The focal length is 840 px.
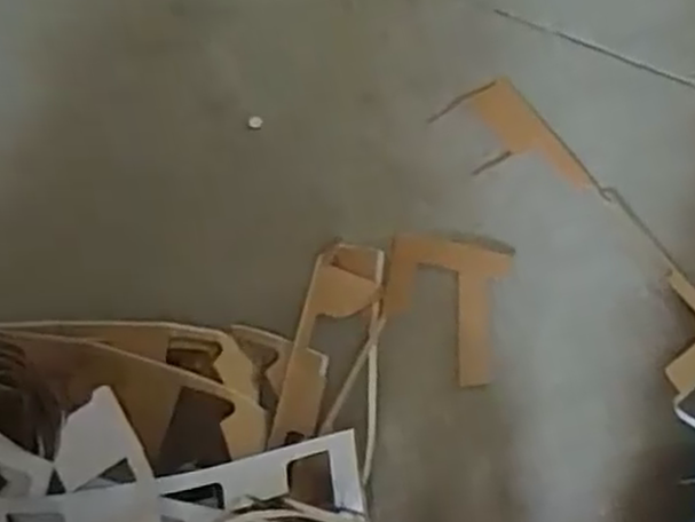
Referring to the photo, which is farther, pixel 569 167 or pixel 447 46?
pixel 447 46

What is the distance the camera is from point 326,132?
107.3 cm

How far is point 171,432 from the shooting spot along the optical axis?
0.863 m

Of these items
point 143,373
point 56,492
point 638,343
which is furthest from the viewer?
point 638,343

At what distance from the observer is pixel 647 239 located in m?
1.046

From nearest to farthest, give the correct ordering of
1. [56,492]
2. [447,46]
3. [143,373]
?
[56,492] → [143,373] → [447,46]

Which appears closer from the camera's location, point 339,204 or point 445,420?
point 445,420

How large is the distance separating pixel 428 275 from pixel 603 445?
26.9cm

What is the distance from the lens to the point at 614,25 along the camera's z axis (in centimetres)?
123.9

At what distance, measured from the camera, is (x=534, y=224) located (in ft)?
3.407

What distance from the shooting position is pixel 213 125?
3.547ft

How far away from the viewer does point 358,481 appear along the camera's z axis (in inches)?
34.25

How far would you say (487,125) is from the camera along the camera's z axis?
3.566ft

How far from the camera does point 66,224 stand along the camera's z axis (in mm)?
1074

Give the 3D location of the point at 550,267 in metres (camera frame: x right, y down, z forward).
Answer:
(0.245, 0.007, 1.018)

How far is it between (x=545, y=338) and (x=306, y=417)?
29.6cm

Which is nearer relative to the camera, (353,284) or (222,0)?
(353,284)

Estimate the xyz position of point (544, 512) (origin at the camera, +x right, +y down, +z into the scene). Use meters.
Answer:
(0.206, 0.262, 0.890)

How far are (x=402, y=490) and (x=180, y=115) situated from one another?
570mm

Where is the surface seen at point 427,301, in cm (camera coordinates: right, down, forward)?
(9.3, 4.7, 97.8)

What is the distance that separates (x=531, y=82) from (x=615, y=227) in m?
0.293

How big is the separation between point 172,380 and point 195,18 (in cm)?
54.5

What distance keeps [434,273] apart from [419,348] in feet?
0.329
